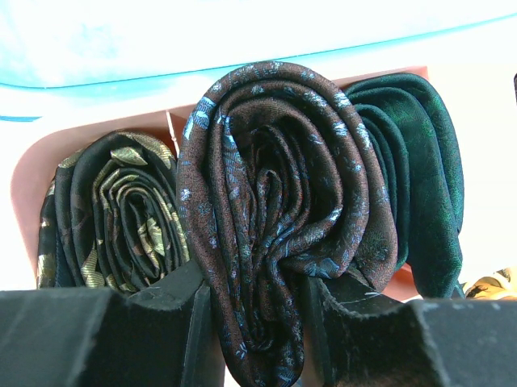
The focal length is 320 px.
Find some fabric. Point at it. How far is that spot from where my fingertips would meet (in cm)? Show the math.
Where the fingertips would meet: at (261, 236), depth ≈ 14.9 cm
Fabric: at (283, 193), depth ≈ 10.3 cm
Ahead = object depth − fingertip depth = 10.3 − 14.9 = -4.6 cm
Right of the fingertips ≈ 0.7 cm
Down from the fingertips ≈ -1.9 cm
Total distance = √(ahead² + right² + down²) = √((-4.6)² + 0.7² + (-1.9)²) = 5.0 cm
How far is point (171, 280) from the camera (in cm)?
8.8
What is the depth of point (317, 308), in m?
0.082
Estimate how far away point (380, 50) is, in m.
0.146
